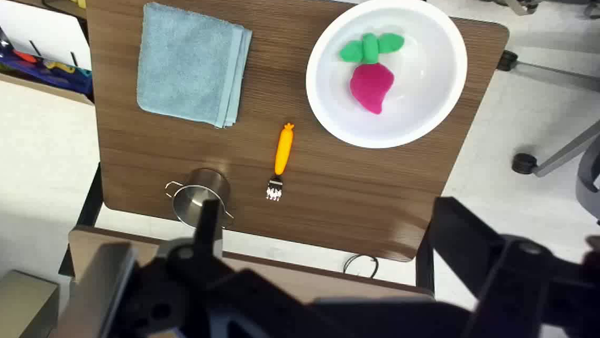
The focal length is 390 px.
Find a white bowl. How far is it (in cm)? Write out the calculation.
Position in the image: (427, 65)
Opposite edges: (306, 72), (466, 72)
Size in the image = 466 − 306 = 160 px
True size ≈ 20.9 cm
Depth = focal length × true size ÷ size in the image = 390 × 20.9 ÷ 160 = 50.9 cm
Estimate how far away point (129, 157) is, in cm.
72.0
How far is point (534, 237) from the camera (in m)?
1.490
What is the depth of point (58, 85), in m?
1.198
